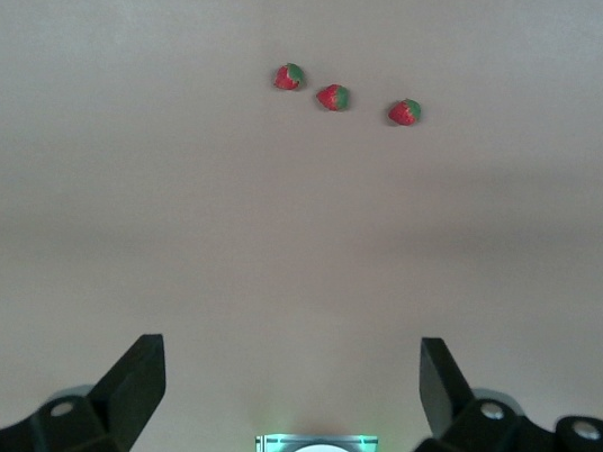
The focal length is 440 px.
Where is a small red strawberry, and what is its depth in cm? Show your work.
Location: (406, 113)
Endpoints: (388, 112), (420, 112)
Apparent span = 420 - 388 = 32 px
Real span ≈ 3.9 cm
Depth = focal length × real span / apparent span = 440 × 3.9 / 32 = 53.6 cm
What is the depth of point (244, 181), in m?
0.58
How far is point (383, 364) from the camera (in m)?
0.66
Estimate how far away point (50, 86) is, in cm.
54.5
